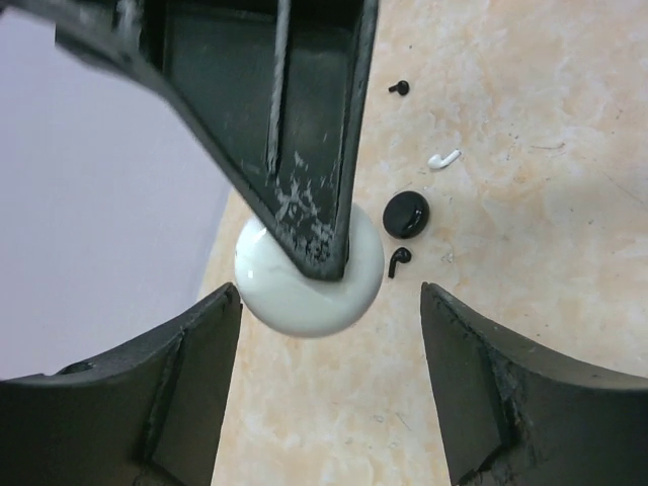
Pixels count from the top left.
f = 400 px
Please tell me the depth of the white earbud near (440, 162) as seen from the camera. -> Approximately 0.392 m.
Depth reading at the black earbud near (400, 88)? -> It's about 0.468 m away.
Distance of the spot at (9, 284) from the lens? -> It's roughly 0.484 m from the lens.
Report the depth value at the spot at (544, 198). -> It's about 0.314 m away.
What's the depth to the spot at (134, 303)? -> Estimated at 0.587 m.
closer to camera: the spot at (165, 229) or the spot at (163, 468)? -> The spot at (163, 468) is closer.
The spot at (62, 192) or the spot at (360, 238), which one's closer? -> The spot at (360, 238), it seems.
how far apart the spot at (544, 198) and the black earbud near (400, 88) -> Close to 0.231 m.
